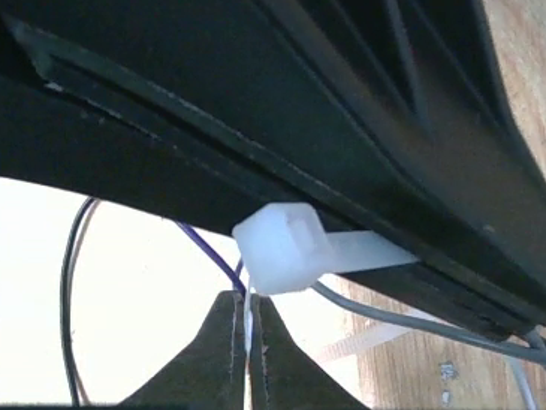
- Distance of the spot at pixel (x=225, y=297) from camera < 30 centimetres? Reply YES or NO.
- YES.
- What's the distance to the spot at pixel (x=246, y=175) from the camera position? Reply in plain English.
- Close to 6.6 centimetres.
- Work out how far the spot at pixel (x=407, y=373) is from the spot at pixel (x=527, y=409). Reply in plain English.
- Looks like 3.2 centimetres.
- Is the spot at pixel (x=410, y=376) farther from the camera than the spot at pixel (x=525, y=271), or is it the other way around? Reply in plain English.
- That's the spot at pixel (x=410, y=376).
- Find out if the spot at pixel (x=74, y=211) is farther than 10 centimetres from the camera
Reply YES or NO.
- YES.
